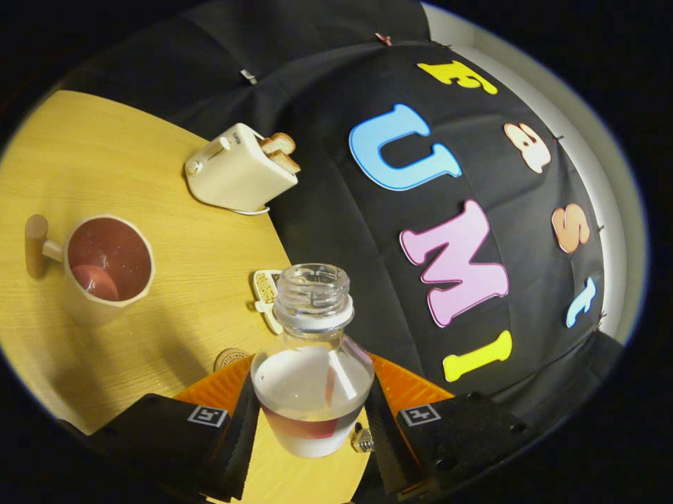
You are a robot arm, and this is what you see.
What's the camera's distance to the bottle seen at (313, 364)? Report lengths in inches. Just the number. 3.6
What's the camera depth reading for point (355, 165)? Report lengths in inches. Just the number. 25.1
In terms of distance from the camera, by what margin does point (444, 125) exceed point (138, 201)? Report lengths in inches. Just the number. 12.5
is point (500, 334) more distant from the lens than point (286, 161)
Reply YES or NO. YES.
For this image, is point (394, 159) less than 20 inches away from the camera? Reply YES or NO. NO.
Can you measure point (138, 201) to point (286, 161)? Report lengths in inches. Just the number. 12.1
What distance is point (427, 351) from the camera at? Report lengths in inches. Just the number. 24.2
